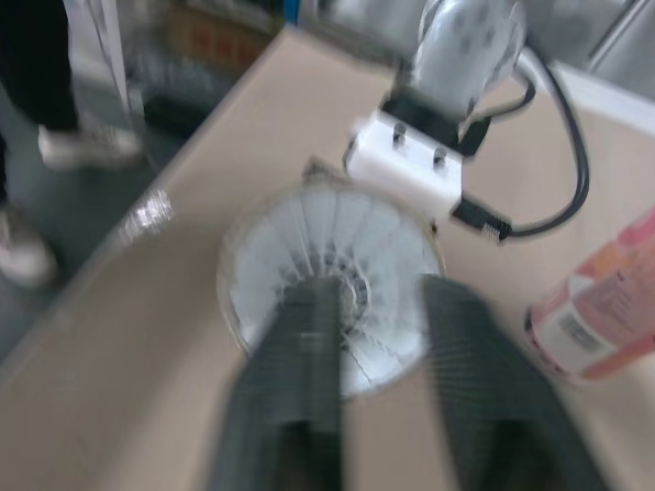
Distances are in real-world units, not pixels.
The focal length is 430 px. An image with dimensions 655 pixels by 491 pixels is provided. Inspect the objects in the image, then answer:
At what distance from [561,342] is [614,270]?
0.209 ft

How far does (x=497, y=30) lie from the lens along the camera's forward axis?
21.3 centimetres

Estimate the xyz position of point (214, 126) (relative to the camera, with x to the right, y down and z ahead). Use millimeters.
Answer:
(-99, -105, 383)

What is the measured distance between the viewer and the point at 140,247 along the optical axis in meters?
0.291

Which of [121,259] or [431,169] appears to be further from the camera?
[121,259]

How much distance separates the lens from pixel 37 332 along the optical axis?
0.243 meters

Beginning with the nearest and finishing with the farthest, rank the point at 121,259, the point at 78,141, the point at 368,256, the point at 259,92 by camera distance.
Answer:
the point at 368,256 → the point at 121,259 → the point at 259,92 → the point at 78,141

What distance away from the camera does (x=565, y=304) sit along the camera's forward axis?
28.3 cm

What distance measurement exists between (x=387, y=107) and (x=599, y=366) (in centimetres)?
22.1

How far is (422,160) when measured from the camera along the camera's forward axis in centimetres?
19.1

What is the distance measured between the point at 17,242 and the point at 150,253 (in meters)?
0.924

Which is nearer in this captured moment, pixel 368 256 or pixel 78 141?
pixel 368 256

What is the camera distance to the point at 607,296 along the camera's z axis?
0.256m

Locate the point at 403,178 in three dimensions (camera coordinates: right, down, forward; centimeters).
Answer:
(3.3, -2.9, 18.2)

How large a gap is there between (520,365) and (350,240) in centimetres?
8.8

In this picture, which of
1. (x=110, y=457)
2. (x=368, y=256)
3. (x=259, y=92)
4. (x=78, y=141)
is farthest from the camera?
(x=78, y=141)

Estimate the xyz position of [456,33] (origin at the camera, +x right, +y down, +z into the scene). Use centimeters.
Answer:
(6.5, -10.7, 21.4)

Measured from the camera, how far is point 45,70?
3.164ft

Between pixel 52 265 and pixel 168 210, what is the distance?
2.929 feet

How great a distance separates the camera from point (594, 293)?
10.38 inches

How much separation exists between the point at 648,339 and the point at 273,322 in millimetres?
270

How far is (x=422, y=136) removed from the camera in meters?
0.219

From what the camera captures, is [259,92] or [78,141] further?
[78,141]
